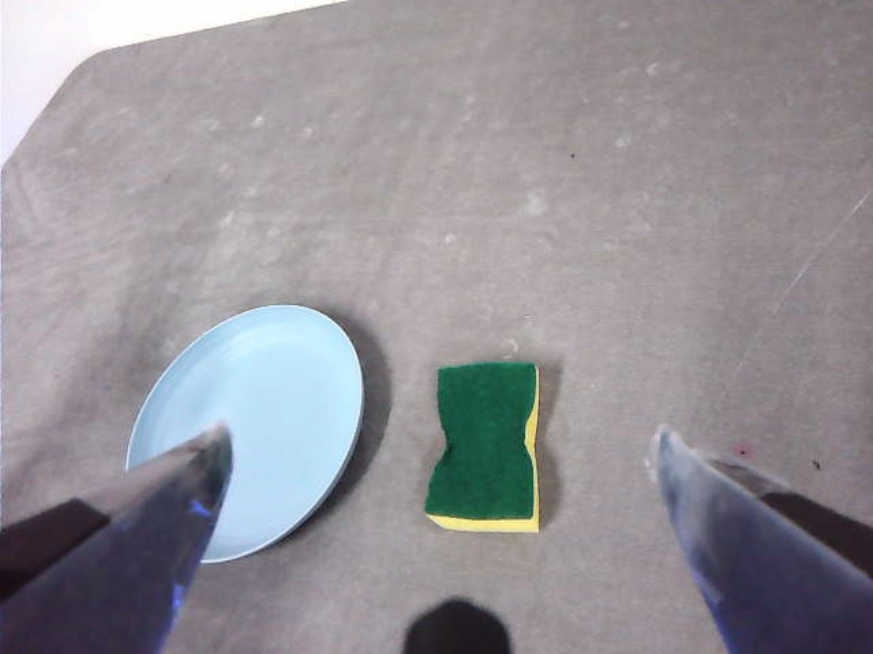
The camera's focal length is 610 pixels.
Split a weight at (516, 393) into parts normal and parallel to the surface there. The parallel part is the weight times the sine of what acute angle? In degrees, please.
14
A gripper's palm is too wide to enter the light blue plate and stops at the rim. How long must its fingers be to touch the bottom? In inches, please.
0.7
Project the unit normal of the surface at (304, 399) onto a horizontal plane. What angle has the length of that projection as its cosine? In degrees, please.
89
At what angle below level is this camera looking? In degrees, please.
54
